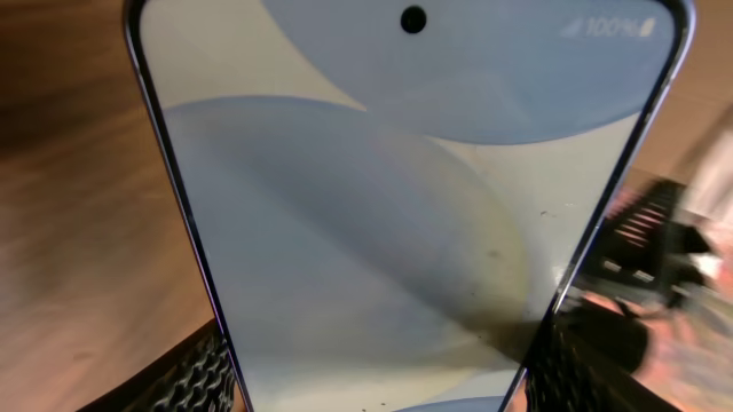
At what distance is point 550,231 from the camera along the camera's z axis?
72 mm

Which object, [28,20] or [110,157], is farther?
[110,157]

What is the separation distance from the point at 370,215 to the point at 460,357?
0.160ft

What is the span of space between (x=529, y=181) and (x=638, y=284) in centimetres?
25.1

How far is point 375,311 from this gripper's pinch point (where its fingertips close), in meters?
0.015

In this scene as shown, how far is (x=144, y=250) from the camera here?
5.35 inches

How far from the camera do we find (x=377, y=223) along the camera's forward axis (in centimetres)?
7.0

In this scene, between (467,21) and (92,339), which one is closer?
(467,21)

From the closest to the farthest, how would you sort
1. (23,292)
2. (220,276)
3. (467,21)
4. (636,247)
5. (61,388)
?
(467,21), (220,276), (23,292), (61,388), (636,247)

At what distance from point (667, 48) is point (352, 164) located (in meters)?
0.049

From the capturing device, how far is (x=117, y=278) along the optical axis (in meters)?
0.129

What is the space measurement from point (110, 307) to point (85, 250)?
0.097 feet

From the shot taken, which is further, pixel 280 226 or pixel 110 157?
pixel 110 157

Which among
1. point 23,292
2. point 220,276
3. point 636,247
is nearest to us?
point 220,276

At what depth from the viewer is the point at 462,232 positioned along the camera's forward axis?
7.1cm

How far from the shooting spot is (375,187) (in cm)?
6.6

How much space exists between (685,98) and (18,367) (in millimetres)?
926

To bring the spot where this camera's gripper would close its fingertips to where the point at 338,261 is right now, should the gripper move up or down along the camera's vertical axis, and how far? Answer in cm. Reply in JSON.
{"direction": "up", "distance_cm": 2.3}

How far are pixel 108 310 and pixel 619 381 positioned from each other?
5.99 inches

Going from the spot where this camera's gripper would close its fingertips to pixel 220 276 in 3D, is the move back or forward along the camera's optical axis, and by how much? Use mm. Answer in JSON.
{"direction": "back", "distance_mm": 18}

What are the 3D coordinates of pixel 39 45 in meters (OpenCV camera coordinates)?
(-0.073, -0.036, 0.082)

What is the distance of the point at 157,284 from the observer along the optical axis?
0.149 m

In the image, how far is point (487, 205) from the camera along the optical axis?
68 mm

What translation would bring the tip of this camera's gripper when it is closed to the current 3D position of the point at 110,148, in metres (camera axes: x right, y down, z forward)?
(-0.074, -0.051, 0.012)

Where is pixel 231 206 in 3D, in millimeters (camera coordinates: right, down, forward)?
(-25, 0, 68)

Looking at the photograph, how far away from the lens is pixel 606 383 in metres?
0.065

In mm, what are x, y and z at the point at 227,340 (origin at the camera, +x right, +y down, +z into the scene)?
(-32, 31, 85)
